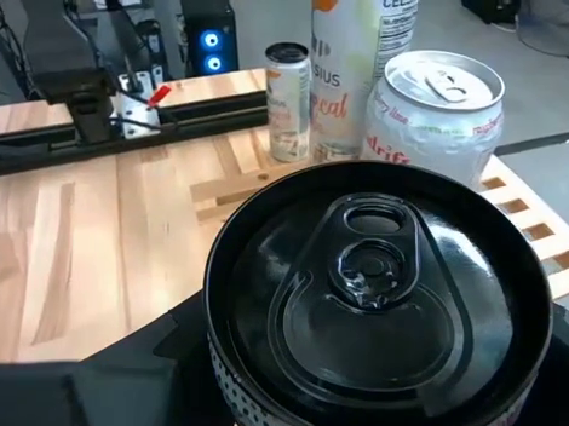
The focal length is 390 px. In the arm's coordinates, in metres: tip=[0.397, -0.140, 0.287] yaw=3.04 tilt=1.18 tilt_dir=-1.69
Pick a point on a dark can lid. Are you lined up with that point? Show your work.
Dark can lid: at (377, 291)
Going straight down, the gripper lands at: (361, 280)
Error right in the image ~ -0.002 m
Error up in the image ~ -0.024 m
Image right, in the arm's axes = (cos(yaw), sin(yaw)) = (cos(3.04), sin(3.04)) = (-0.995, 0.101)
Image up, in the arm's axes = (-sin(yaw), cos(yaw)) = (-0.101, -0.995)
Move = error right * image right + error up * image up = -0.002 * (-0.995, 0.101) + (-0.024) * (-0.101, -0.995) = (0.004, 0.024) m
Goal = tip + move = (0.397, -0.140) + (0.004, 0.024) = (0.401, -0.116) m
Length of the move = sqrt(0.004**2 + 0.024**2) = 0.024 m
Lined up (within 0.02 m)? 0.024 >= 0.02, so no
